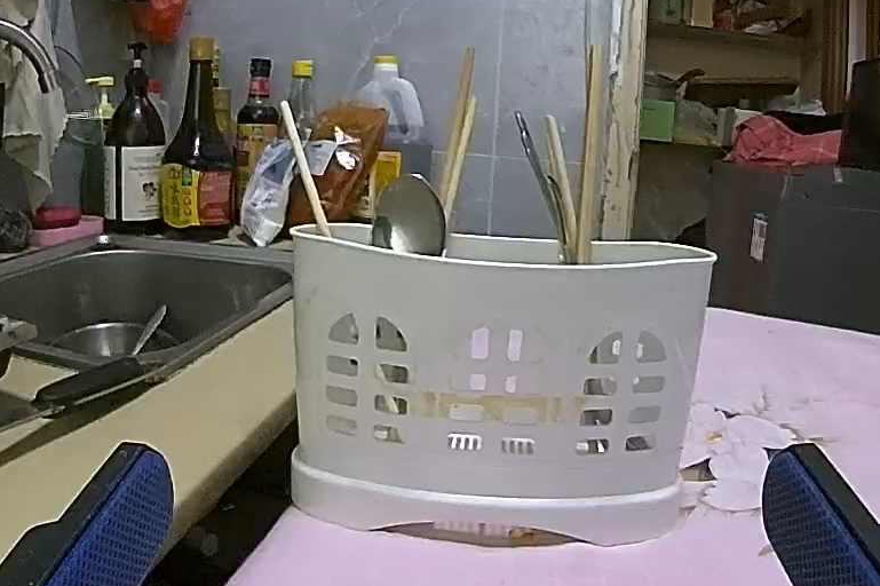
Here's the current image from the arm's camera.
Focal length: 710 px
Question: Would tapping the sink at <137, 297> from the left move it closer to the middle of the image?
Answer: yes

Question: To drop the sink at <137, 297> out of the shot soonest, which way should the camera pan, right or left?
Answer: right

